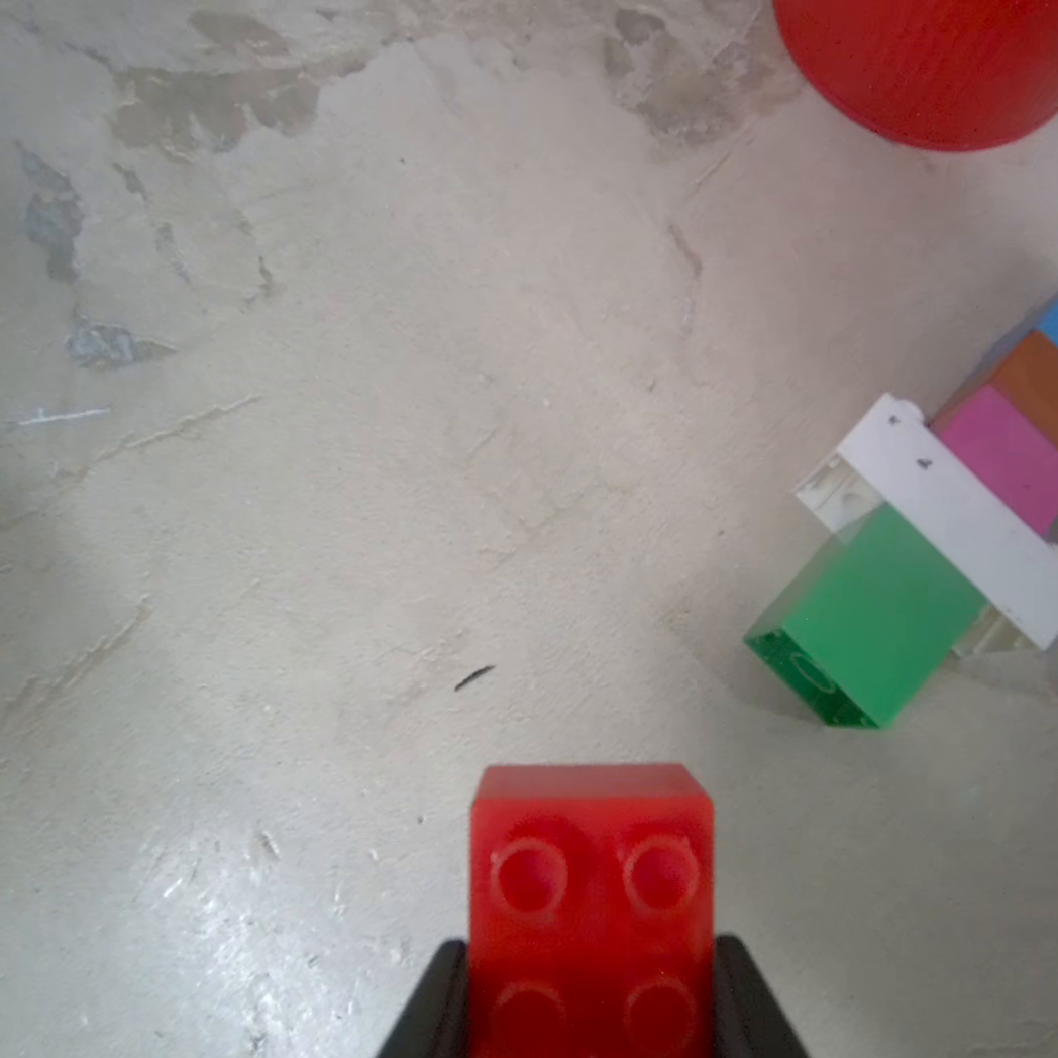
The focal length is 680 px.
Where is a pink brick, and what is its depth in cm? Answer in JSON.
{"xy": [984, 431], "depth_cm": 16.2}
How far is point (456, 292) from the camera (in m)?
0.195
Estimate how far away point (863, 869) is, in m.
0.179
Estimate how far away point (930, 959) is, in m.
0.176
